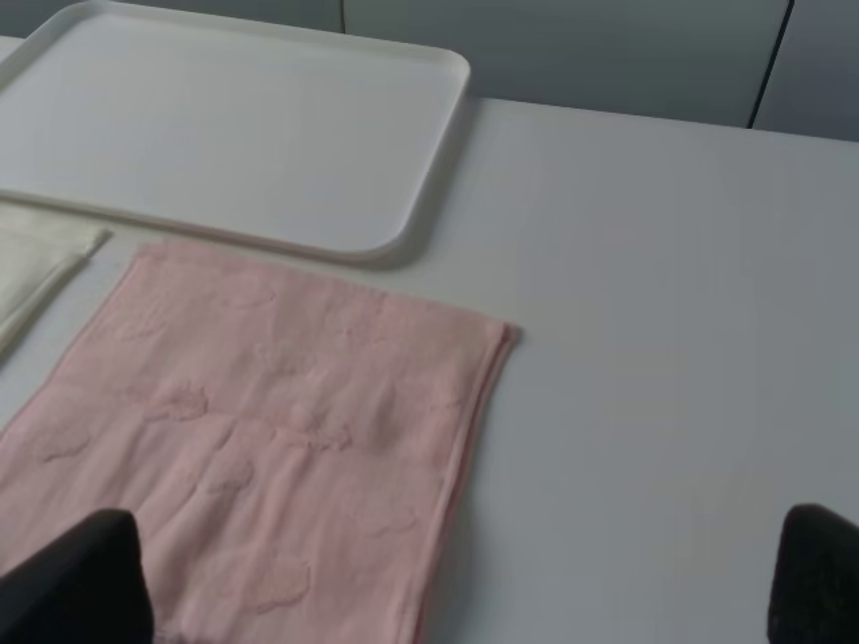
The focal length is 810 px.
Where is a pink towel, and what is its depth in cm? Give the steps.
Position in the image: (278, 416)
Opposite edges: (42, 387), (447, 515)
Apparent span = √((447 − 42)² + (515 − 387)²) = 425 px
Physical span ≈ 24.0 cm
Depth = focal length × physical span / apparent span = 810 × 24.0 / 425 = 45.7 cm
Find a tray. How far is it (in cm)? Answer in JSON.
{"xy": [239, 130], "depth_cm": 62.5}
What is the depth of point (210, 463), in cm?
42.1
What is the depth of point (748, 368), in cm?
47.0
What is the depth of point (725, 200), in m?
0.572
